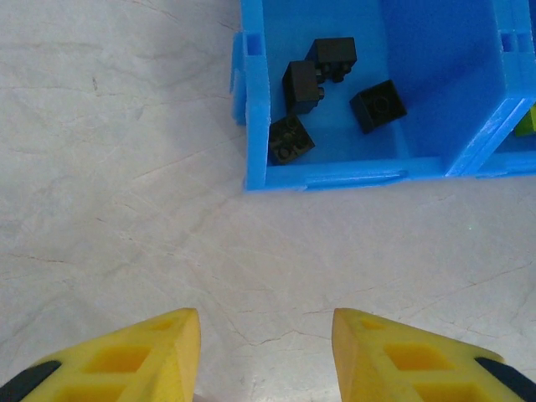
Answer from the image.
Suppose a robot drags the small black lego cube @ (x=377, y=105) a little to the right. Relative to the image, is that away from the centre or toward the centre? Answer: Away from the centre
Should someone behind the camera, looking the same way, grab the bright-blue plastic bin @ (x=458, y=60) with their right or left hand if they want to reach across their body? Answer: Left
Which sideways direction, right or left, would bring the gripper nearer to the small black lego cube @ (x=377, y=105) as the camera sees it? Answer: Right
